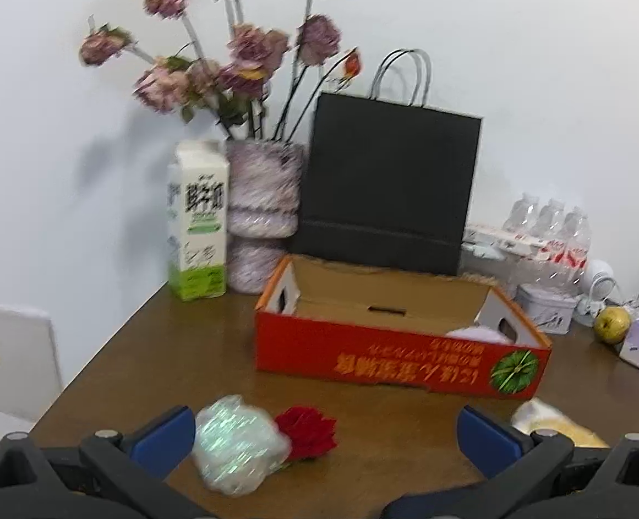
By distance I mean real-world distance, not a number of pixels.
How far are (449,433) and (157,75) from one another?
0.526 m

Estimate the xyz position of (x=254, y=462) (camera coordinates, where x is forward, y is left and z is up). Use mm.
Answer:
(248, 44, -134)

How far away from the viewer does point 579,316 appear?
716 mm

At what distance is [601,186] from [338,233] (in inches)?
22.61

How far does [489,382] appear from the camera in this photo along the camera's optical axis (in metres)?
0.413

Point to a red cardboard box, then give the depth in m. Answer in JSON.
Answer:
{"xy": [400, 354], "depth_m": 0.410}

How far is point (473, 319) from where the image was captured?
2.070 feet

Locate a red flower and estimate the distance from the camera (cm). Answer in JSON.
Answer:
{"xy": [308, 432], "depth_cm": 29.9}

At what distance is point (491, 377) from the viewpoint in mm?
411

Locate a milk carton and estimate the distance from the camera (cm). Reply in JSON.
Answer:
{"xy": [197, 227], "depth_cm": 57.8}

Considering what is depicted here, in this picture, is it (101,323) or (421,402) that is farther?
(101,323)

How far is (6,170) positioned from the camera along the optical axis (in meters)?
0.709

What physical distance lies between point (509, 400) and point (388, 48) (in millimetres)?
597

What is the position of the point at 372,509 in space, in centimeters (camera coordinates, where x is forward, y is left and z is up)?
(25.5, -3.8, -18.0)

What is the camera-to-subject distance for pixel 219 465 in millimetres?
243

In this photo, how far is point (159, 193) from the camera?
0.728 metres

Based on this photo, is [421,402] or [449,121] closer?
[421,402]

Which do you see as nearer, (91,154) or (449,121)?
(449,121)

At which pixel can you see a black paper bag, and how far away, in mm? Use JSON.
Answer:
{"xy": [384, 194], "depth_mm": 615}

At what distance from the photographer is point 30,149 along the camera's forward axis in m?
0.700

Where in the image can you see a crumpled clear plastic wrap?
(235, 444)

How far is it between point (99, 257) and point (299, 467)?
0.661m
